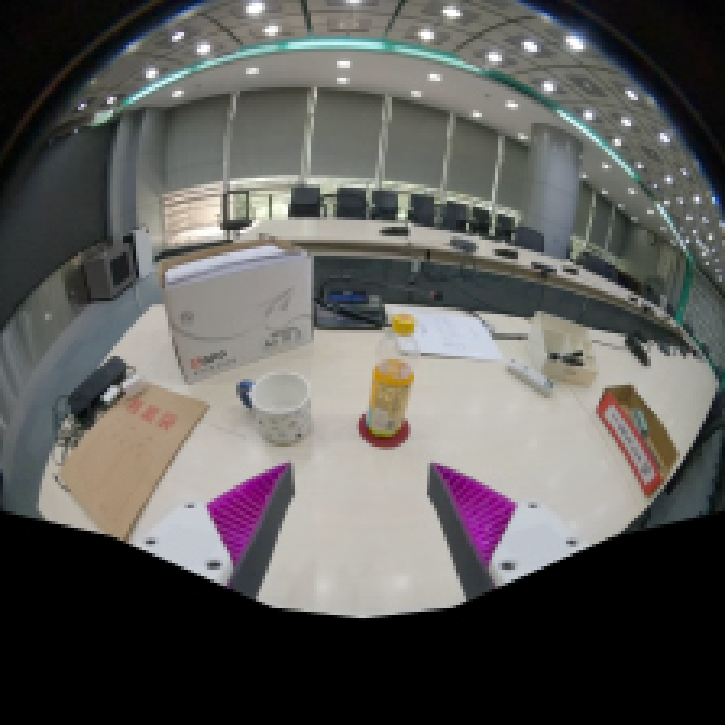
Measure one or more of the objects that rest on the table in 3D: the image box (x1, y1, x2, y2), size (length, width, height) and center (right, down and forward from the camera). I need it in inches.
- white mug: [236, 372, 311, 443], [4.9, 3.8, 3.2], [-5.7, 3.1, 17.5] in

